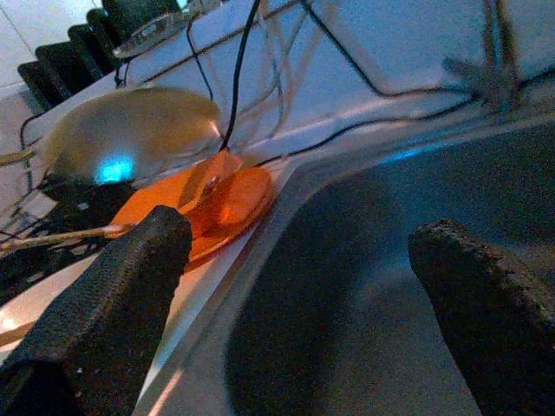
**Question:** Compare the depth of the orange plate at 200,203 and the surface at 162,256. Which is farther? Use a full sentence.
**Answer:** Of the orange plate at 200,203 and the surface at 162,256, the more distant from the viewpoint is the orange plate at 200,203.

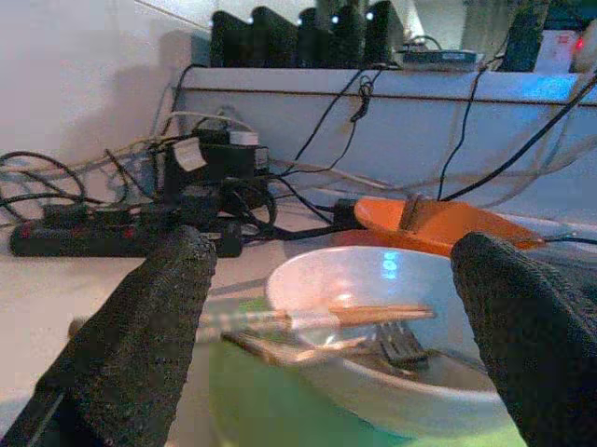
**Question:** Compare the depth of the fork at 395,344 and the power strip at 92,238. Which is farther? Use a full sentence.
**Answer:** Of the fork at 395,344 and the power strip at 92,238, the more distant from the viewpoint is the power strip.

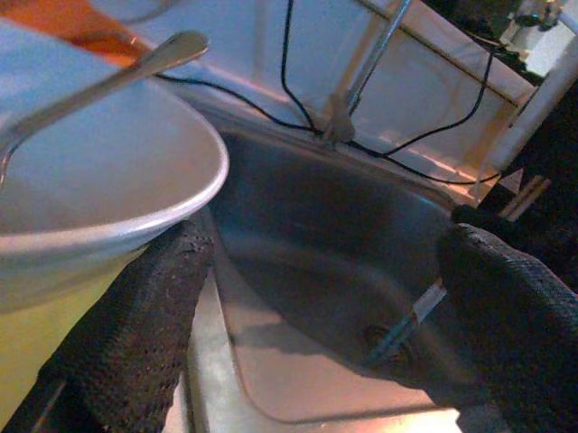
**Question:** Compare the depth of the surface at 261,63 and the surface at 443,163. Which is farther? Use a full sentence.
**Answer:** Of the surface at 261,63 and the surface at 443,163, the more distant from the viewpoint is the surface at 443,163.

